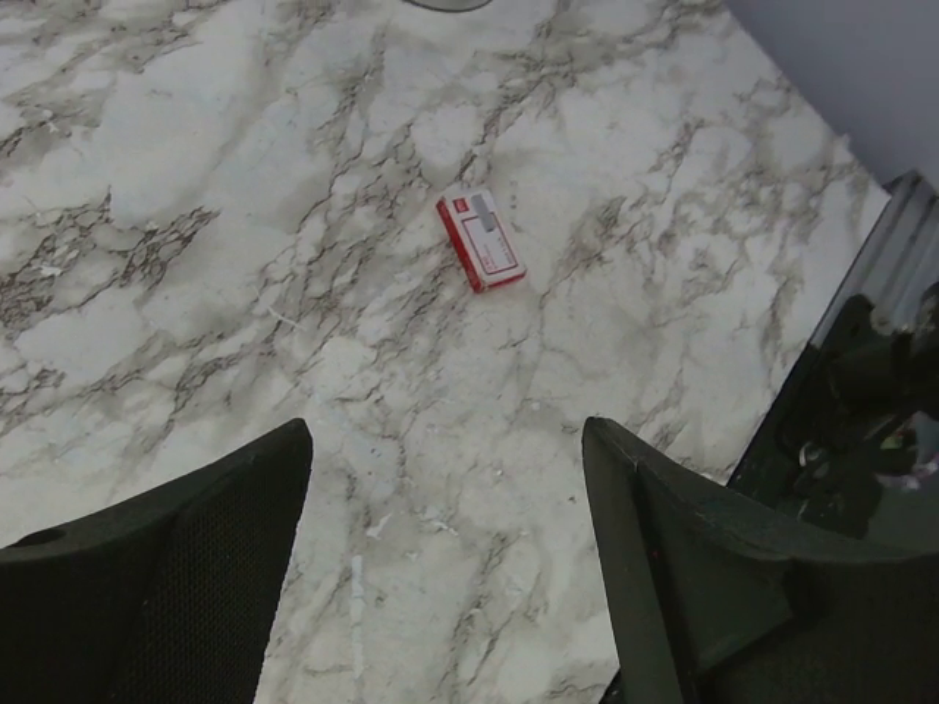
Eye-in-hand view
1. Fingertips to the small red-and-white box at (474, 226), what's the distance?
263 mm
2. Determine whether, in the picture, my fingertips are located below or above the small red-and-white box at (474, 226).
below
